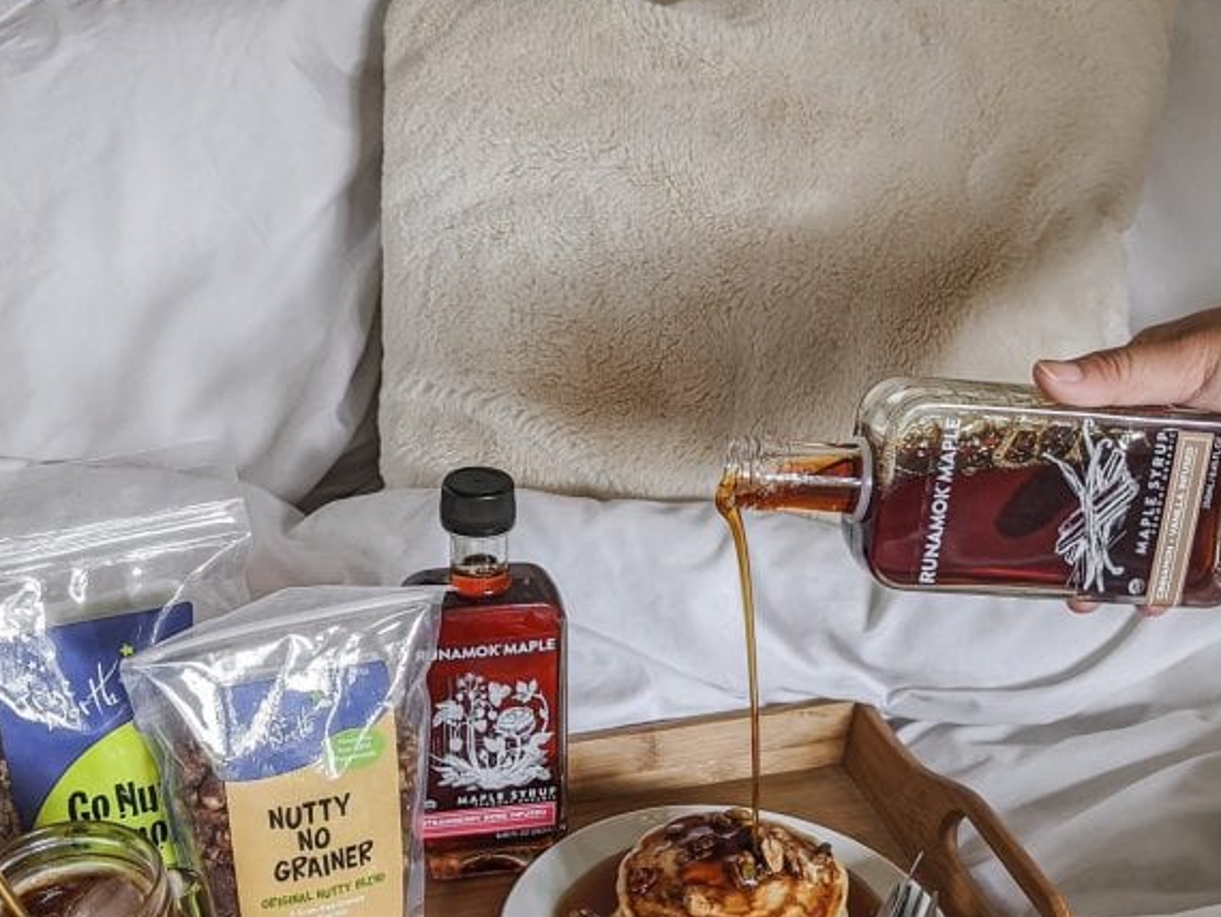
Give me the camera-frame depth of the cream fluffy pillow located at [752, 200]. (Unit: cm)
Its depth is about 129.8 cm.
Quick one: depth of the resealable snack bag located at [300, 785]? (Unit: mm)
It's 1051 mm away.
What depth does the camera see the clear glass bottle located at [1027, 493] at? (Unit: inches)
About 42.5 in from the camera.
